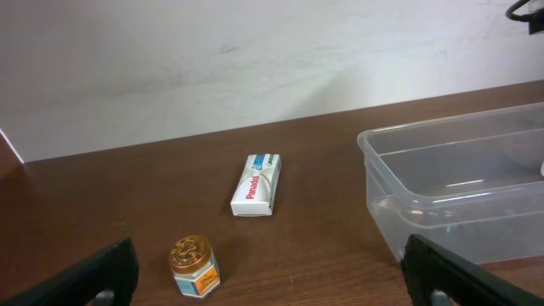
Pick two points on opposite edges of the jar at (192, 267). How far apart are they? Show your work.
True span ≈ 3.8 cm
Edges: (173, 275), (214, 260)
Span in pixels = √((214 - 173)² + (275 - 260)²) = 44 px
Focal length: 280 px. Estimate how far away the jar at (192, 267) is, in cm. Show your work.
Depth = focal length × true span / span in pixels = 280 × 3.8 / 44 = 24.2 cm
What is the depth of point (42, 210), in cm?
44.4
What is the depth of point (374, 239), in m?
0.305
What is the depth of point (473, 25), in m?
0.558
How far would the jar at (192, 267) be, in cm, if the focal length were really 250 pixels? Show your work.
Depth = focal length × true span / span in pixels = 250 × 3.8 / 44 = 21.6 cm
